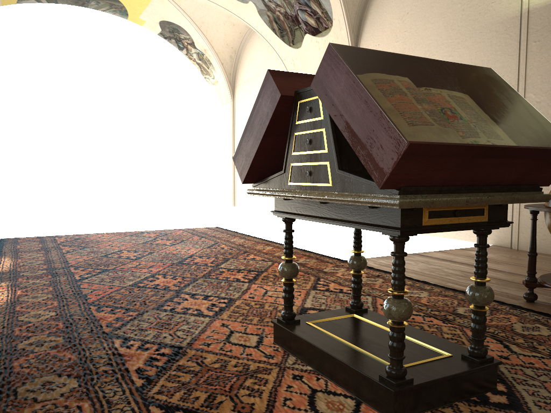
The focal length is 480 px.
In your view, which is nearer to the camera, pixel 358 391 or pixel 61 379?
pixel 358 391

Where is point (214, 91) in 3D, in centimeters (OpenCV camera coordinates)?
(-257, -525, 2004)

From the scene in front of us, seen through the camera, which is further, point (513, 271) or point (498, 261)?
point (498, 261)

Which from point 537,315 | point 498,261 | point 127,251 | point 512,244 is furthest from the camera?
point 512,244

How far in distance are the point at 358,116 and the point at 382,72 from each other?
324 millimetres

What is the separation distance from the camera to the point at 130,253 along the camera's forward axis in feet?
25.5

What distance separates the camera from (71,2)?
56.4 ft

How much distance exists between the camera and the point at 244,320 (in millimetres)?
4178

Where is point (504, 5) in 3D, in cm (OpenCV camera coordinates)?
(405, -372, 842)

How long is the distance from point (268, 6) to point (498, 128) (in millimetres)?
12375

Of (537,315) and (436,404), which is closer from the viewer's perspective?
(436,404)

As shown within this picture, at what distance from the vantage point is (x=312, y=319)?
3.62m

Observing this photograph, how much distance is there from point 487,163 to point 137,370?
243 centimetres

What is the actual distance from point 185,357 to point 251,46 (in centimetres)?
1592

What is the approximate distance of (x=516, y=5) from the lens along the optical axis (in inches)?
324

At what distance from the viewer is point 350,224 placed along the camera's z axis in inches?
106

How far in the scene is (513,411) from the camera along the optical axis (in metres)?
2.56

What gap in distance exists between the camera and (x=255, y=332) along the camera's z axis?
3.84 metres

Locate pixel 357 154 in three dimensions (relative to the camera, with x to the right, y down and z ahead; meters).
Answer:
(0.39, -0.30, 2.29)

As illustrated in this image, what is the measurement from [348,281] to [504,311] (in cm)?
176

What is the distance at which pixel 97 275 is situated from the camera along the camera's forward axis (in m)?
6.05

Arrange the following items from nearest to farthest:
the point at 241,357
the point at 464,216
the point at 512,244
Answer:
the point at 464,216, the point at 241,357, the point at 512,244

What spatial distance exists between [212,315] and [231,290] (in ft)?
3.17
